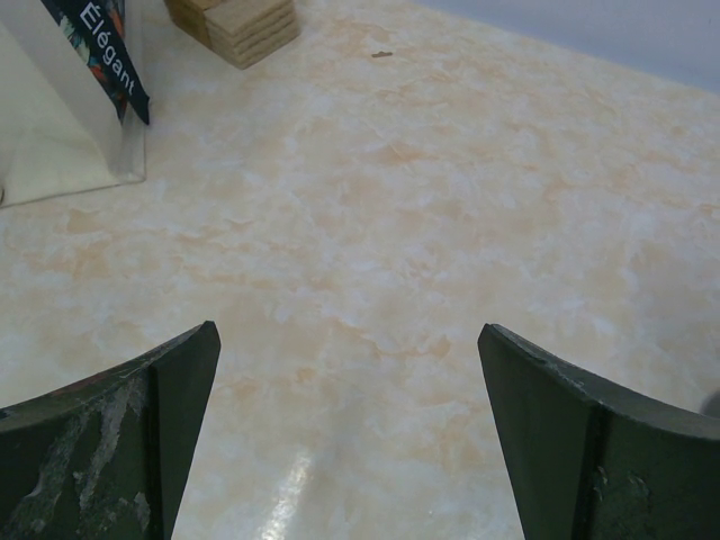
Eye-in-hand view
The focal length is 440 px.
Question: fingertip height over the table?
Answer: 8.2 inches.

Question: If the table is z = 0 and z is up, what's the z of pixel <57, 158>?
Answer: 1.1 inches.

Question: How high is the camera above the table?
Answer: 13.7 inches.

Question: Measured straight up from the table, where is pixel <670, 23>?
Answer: 1.9 inches.

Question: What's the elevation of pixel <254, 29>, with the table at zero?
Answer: 1.5 inches.

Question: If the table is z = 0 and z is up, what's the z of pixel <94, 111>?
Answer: 2.8 inches.

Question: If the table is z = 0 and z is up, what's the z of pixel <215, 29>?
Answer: 1.5 inches.

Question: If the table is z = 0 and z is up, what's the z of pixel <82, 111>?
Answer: 3.2 inches.

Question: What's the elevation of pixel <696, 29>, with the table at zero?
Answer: 1.9 inches.

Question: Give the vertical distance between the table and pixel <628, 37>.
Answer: 0.9 inches.

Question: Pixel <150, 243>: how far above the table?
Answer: 0.0 inches.

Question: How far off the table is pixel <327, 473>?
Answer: 0.0 inches.

